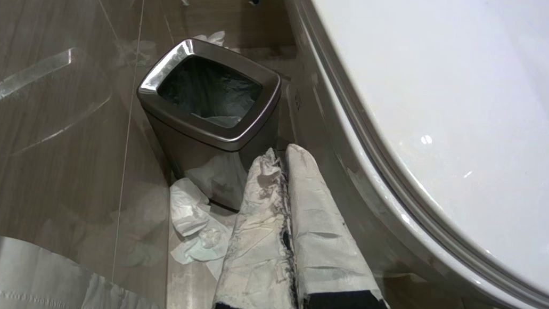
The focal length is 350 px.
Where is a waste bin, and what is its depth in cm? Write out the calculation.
Position in the image: (209, 92)
Edges: (174, 173), (241, 55)
Size in pixels = sqrt((241 - 174)^2 + (173 - 55)^2) = 136 px
True size: about 27.1 cm
Distance from the camera = focal length * true size / size in pixels = 350 * 27.1 / 136 = 69.7 cm
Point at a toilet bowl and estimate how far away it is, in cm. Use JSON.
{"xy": [438, 103], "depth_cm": 34.4}
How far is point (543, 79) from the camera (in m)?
0.361
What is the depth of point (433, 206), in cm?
29.9
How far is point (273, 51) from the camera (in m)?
0.957
